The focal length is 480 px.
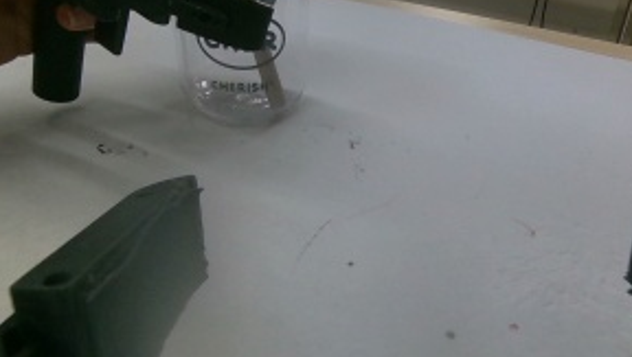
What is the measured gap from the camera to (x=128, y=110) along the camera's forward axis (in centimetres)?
30.1

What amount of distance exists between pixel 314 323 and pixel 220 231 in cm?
6.3

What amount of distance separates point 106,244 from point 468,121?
0.774ft

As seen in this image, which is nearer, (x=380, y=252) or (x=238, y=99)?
(x=380, y=252)

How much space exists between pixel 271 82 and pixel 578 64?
0.233 metres

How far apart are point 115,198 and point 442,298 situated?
0.502 feet

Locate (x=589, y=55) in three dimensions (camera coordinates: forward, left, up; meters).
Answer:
(0.341, -0.210, 0.095)

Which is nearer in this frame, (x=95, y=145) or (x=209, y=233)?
(x=209, y=233)

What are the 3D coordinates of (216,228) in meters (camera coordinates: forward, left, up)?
(0.207, 0.041, -0.021)

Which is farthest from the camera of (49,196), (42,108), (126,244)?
(42,108)

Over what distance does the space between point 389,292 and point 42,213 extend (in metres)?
0.156

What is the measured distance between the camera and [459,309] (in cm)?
16.3

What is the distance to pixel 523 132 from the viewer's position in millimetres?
256

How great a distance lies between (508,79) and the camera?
314 mm

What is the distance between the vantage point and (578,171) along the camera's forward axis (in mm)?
222

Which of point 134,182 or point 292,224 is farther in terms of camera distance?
point 134,182

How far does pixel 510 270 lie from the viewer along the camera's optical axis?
17.5 centimetres

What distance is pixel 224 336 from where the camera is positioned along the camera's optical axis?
0.535 ft

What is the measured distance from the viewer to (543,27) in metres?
1.360

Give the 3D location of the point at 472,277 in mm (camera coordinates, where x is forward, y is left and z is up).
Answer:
(174, -59, -37)

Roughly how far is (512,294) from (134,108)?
0.242 metres

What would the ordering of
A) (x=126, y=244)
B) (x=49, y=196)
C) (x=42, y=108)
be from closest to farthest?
1. (x=126, y=244)
2. (x=49, y=196)
3. (x=42, y=108)

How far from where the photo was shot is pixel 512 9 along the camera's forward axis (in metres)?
1.382
